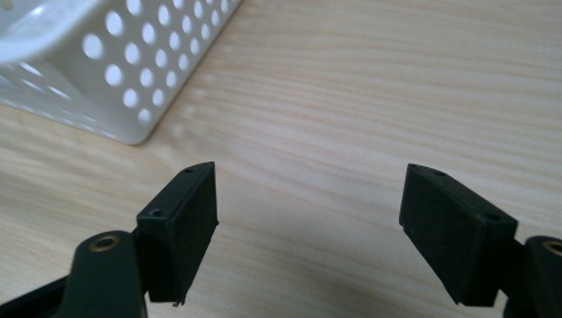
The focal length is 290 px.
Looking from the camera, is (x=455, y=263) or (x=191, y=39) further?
(x=191, y=39)

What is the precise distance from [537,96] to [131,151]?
229 millimetres

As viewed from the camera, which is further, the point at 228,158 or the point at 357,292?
the point at 228,158

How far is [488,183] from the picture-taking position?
5.43 inches

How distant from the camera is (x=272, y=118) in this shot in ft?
0.536

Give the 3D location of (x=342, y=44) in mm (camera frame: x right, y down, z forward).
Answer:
(41, -76, 189)

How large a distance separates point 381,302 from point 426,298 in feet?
0.061

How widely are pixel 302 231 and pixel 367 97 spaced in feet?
0.285

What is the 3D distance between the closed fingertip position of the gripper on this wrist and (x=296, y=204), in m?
0.030

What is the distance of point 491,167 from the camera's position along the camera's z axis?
142 mm

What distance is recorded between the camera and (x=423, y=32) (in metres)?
0.190

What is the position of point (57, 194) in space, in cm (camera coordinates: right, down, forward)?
(-11.7, 1.8, 15.0)

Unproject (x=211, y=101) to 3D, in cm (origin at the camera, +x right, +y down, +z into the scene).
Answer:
(-4.1, -3.5, 17.2)

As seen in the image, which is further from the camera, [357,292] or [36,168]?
[36,168]

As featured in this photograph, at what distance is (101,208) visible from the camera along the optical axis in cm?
14.5

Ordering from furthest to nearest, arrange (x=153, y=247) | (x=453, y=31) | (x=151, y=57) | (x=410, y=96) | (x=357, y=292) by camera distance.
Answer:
(x=453, y=31), (x=410, y=96), (x=151, y=57), (x=357, y=292), (x=153, y=247)

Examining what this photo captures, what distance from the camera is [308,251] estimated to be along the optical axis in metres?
0.128

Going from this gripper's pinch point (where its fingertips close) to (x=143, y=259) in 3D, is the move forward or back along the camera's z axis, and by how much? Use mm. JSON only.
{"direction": "back", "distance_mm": 45}

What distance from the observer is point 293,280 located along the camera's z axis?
123mm

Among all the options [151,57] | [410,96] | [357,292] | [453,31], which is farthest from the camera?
[453,31]

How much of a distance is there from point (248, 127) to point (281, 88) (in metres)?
0.034

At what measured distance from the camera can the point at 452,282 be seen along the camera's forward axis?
0.074 m

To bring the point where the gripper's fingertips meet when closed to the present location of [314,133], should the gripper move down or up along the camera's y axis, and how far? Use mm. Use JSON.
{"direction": "up", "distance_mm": 23}

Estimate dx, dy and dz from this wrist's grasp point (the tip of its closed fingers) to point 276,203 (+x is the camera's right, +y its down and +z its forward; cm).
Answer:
(-1.1, 1.3, 2.8)

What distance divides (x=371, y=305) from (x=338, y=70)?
0.130m

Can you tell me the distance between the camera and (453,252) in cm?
7.4

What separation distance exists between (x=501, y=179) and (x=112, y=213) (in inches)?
7.57
